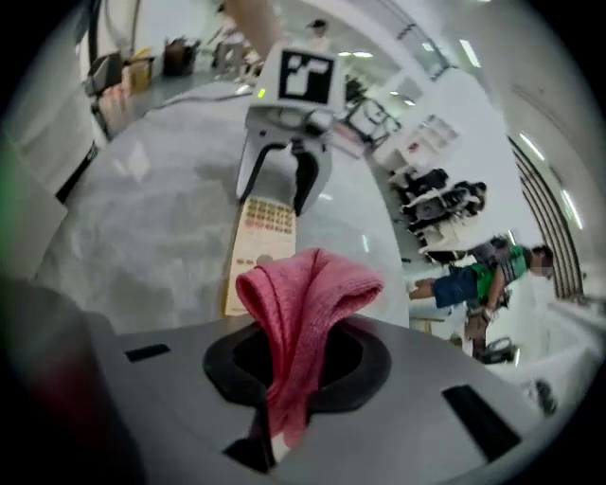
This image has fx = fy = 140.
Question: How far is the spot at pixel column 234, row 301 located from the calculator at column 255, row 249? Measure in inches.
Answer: 2.3

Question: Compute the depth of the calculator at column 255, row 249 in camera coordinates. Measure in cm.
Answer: 15.6

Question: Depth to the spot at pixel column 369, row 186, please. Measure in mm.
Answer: 417

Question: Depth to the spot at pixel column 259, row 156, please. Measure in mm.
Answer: 153

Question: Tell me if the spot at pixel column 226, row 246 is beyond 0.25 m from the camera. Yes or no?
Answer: No.

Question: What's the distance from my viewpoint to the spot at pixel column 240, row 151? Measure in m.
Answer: 0.226

